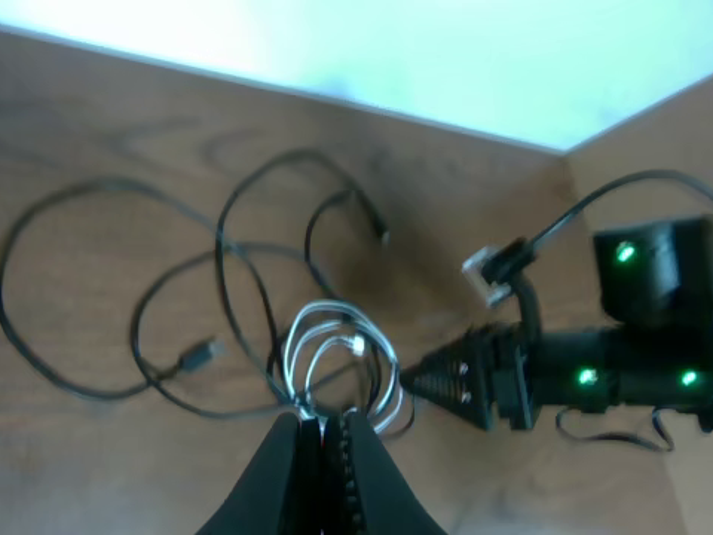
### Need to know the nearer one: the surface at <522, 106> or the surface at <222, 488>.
That would be the surface at <222, 488>.

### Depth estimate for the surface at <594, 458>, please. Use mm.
Roughly 772 mm from the viewpoint.

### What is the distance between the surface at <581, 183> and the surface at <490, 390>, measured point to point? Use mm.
Just about 789 mm.

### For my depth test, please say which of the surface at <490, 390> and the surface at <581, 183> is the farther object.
Probably the surface at <581, 183>.

